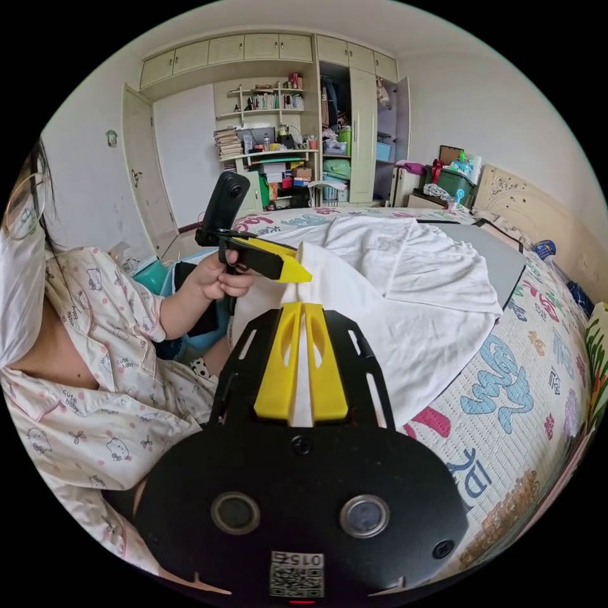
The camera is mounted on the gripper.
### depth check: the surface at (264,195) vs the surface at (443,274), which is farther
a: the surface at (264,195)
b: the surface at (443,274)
a: the surface at (264,195)

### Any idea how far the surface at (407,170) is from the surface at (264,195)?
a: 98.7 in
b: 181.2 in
a: 98.7 in

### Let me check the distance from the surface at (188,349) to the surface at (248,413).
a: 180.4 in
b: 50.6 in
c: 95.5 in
b: 50.6 in

